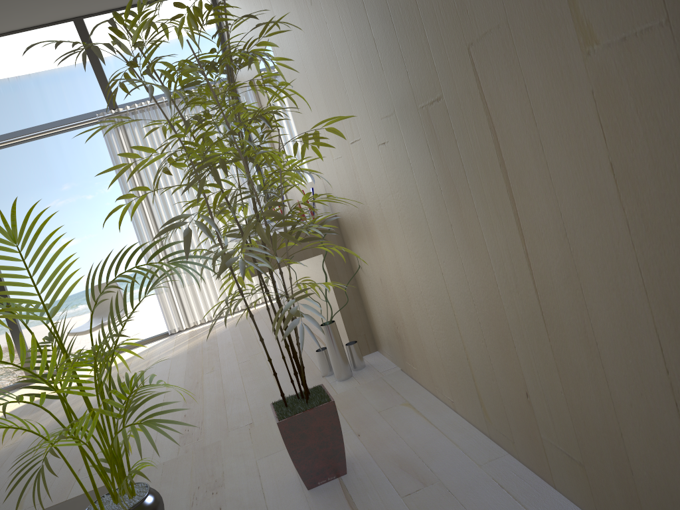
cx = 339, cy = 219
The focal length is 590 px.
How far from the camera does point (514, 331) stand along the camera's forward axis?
153 centimetres

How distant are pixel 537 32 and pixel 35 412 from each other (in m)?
4.28

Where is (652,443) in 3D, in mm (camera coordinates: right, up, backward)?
(597, -428, -1123)

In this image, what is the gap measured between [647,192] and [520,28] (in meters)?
0.39

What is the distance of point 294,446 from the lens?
75.8 inches

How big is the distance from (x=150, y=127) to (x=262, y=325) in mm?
2076

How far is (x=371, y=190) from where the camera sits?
2377 millimetres

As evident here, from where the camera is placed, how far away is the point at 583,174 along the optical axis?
1073mm

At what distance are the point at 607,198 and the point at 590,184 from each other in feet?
0.15

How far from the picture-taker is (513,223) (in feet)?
4.49

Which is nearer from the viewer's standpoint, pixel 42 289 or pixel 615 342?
pixel 615 342

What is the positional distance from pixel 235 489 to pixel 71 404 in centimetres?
245

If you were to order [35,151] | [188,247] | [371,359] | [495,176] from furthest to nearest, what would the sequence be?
[35,151]
[371,359]
[188,247]
[495,176]

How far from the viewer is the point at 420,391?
8.17 ft

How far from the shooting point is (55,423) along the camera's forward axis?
369 cm

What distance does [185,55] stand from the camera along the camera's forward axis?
49.9 feet

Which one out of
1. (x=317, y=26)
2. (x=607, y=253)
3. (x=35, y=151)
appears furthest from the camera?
(x=35, y=151)

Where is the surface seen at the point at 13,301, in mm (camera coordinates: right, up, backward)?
(-927, -231, -1669)

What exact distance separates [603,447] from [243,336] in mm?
3509

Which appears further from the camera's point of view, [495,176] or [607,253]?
[495,176]

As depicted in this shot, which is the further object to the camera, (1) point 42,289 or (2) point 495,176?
(1) point 42,289

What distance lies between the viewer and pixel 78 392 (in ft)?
5.65

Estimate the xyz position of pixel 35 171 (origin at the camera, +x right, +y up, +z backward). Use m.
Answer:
(-7.46, 1.18, -14.41)
